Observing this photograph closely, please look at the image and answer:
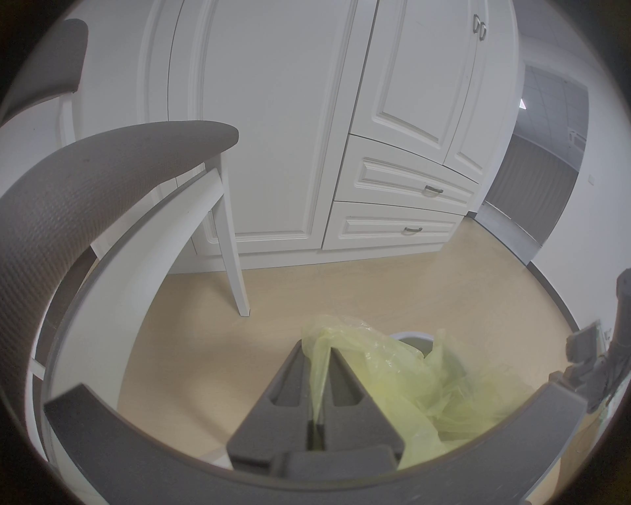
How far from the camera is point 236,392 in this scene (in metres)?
0.288

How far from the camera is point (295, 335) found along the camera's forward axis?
423 mm

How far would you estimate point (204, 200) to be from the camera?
0.541 feet

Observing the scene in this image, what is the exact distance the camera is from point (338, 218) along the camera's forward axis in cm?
51.6

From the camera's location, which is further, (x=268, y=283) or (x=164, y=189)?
(x=268, y=283)

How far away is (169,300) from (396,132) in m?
0.809

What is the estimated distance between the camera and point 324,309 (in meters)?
0.502

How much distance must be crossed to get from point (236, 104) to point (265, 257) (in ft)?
1.410

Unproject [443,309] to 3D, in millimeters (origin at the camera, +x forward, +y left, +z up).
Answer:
(562, -507, -222)

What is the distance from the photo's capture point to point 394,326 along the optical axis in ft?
1.593

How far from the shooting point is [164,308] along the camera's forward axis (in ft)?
1.263

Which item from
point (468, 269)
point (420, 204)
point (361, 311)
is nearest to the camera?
point (361, 311)

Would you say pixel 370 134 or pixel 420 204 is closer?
pixel 370 134

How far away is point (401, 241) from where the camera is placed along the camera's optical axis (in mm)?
698

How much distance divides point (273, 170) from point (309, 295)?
37.3 centimetres

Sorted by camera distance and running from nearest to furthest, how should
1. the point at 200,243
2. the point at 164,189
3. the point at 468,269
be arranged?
the point at 164,189 < the point at 200,243 < the point at 468,269

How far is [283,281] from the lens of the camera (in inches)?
21.95

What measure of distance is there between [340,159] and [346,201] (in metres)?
0.127

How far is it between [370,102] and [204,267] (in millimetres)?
668

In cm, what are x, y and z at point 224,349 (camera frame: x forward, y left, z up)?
(35.6, 22.5, -23.7)

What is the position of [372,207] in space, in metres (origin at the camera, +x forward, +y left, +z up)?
(0.526, -0.182, 0.146)

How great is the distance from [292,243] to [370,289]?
321 mm

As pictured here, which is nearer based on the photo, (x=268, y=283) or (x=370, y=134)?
(x=370, y=134)
